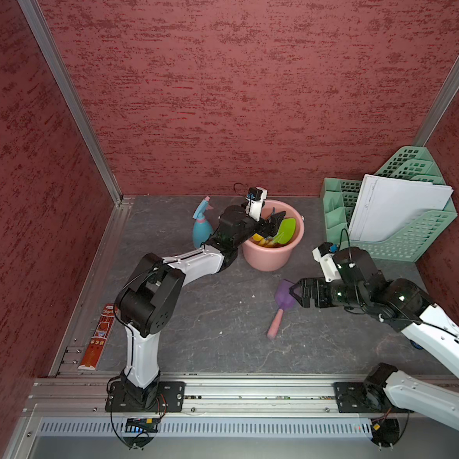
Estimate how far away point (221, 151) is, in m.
1.08
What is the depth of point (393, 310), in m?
0.48
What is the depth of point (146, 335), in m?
0.53
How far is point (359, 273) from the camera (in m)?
0.53
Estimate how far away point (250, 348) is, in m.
0.84
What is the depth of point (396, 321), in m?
0.49
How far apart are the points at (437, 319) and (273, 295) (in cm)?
53.2
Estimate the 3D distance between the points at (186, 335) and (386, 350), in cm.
60.2
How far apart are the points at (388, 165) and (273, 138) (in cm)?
47.2
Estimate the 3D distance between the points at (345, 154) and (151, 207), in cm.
81.9
